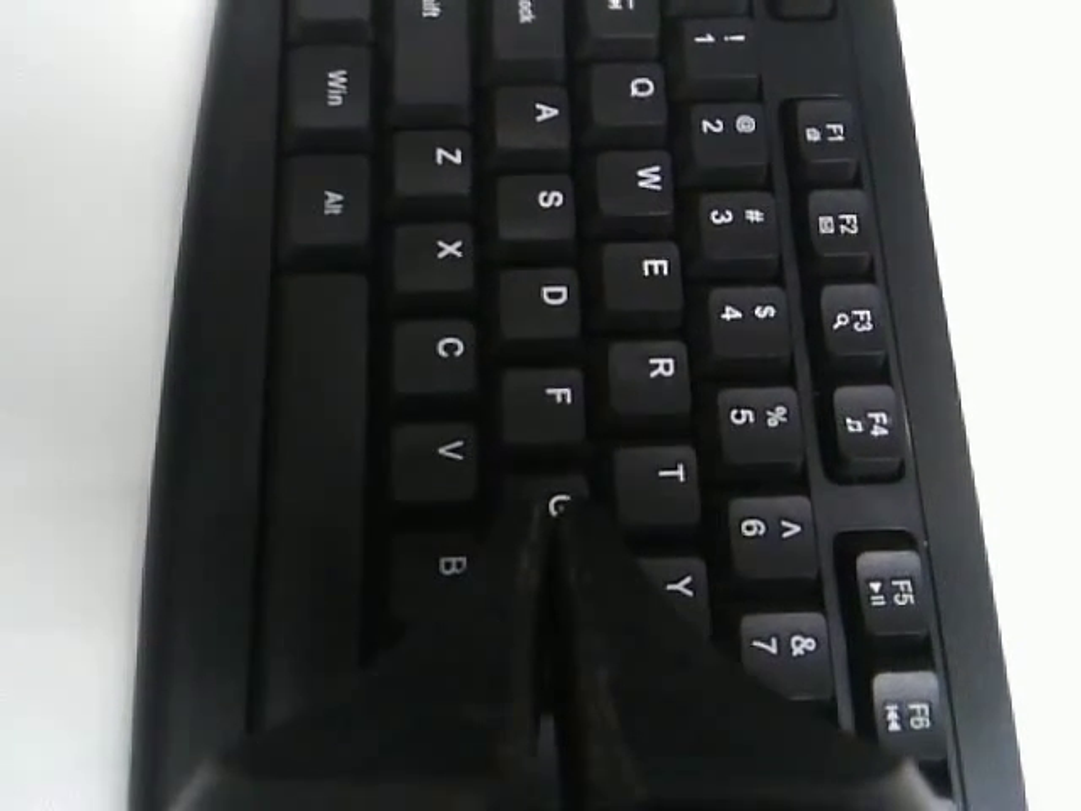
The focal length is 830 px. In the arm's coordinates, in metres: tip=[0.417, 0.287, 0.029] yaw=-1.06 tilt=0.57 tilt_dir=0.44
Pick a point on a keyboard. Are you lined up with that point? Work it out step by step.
Keyboard: at (553, 252)
Going straight down, the gripper lands at: (540, 597)
Error right in the picture: about 0.002 m
Error up in the picture: about 0.062 m
Picture right, in the arm's axes = (cos(yaw), sin(yaw)) = (cos(-1.06), sin(-1.06)) = (0.489, -0.872)
Picture up, in the arm's axes = (-sin(yaw), cos(yaw)) = (0.872, 0.489)
Move = error right * picture right + error up * picture up = 0.002 * (0.489, -0.872) + 0.062 * (0.872, 0.489) = (0.055, 0.029) m
New position = tip + move = (0.417, 0.287) + (0.055, 0.029) = (0.472, 0.316) m
Length of the move = sqrt(0.055^2 + 0.029^2) = 0.062 m
Lined up (within 0.02 m)? 0.062 >= 0.02, so no
